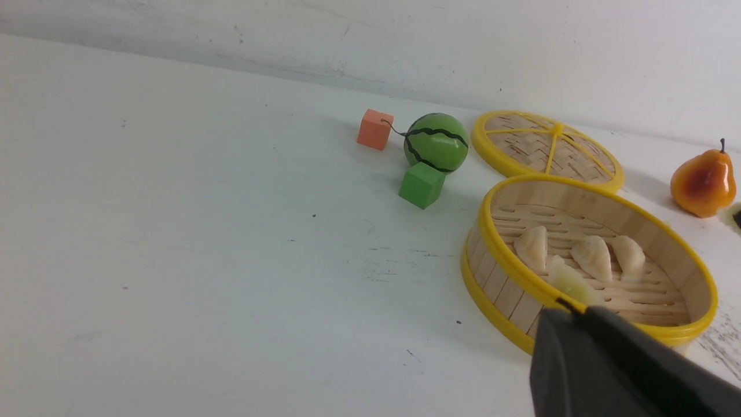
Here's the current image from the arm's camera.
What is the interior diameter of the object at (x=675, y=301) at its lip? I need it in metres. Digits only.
0.21

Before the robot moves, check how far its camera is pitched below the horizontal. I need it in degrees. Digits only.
34

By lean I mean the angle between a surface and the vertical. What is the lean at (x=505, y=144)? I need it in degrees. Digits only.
81

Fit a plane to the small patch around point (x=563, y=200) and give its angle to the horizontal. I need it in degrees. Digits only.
81

